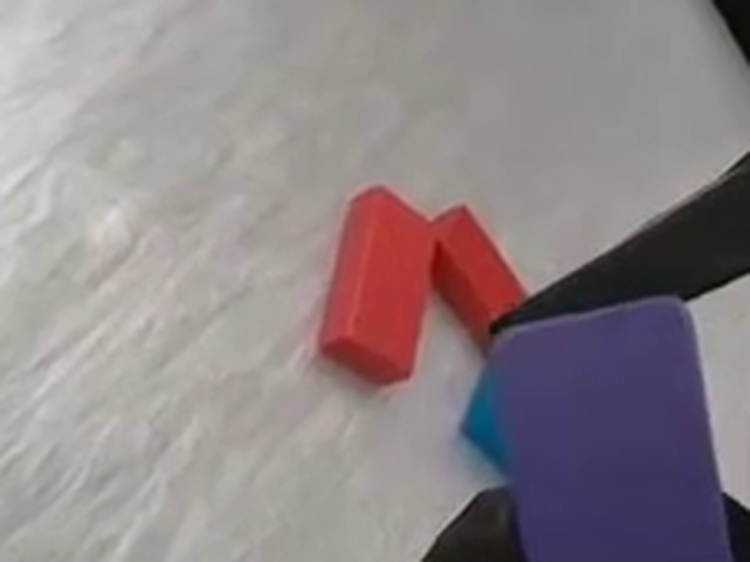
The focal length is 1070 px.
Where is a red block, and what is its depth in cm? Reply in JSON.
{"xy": [384, 246], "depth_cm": 36.0}
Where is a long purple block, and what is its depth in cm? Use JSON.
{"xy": [599, 381], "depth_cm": 8.0}
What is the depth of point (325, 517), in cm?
33.3
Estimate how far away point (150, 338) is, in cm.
30.1
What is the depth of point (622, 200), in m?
0.525
